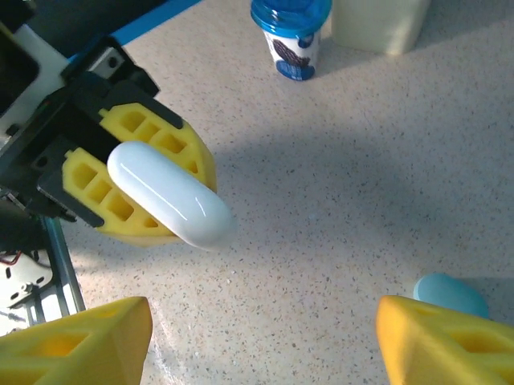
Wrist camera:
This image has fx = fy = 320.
Q1. Sweeping left in the camera image, does the gripper travel toward or away from the light blue pebble?
A1. away from

Q2. After a quarter turn clockwise of the image, which of the light blue pebble or the blue-lidded cup lies closer to the left edge?
A2. the light blue pebble

Q3. To centre the light blue pebble in the photo, should the light blue pebble be slid left or right, as seen from the camera?
A3. left

Q4. Scanning this photo from top to bottom, which do you reach first, the blue-lidded cup or the light blue pebble?
A4. the blue-lidded cup

